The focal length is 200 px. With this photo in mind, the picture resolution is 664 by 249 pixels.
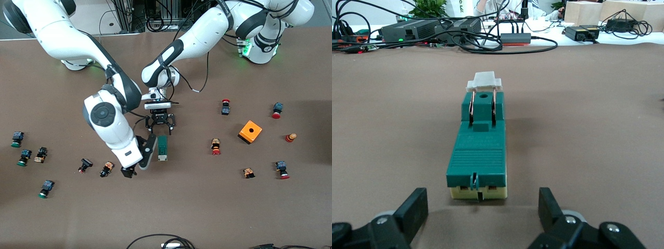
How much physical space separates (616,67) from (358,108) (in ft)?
1.54

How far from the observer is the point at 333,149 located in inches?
8.44

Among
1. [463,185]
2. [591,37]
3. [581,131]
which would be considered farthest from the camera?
[591,37]

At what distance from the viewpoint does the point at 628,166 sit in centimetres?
18.1

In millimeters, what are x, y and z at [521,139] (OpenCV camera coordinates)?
(24, 14, 220)

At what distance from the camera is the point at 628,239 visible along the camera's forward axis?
0.279ft

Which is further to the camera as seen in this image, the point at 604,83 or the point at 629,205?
the point at 604,83

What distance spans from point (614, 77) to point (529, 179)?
0.973 ft

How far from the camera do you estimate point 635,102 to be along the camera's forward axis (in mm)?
281

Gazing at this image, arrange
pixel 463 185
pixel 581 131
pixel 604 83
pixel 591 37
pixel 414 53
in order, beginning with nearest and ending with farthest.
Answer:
pixel 463 185
pixel 581 131
pixel 604 83
pixel 414 53
pixel 591 37

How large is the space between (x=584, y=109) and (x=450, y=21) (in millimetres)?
599

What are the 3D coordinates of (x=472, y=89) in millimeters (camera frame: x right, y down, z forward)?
(-29, -39, 216)

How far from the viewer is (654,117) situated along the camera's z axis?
0.808ft

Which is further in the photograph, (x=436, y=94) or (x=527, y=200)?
(x=436, y=94)

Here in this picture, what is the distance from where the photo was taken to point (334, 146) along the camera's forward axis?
0.720ft

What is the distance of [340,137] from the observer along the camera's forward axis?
0.23m

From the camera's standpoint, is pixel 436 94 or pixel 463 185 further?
pixel 436 94

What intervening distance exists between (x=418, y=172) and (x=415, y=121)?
0.10 meters

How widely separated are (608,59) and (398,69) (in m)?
0.47

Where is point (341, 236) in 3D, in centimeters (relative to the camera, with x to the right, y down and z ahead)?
(-6.9, 4.8, 8.7)

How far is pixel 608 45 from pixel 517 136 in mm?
510

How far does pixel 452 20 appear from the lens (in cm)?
71.1

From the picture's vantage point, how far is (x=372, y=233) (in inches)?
3.35
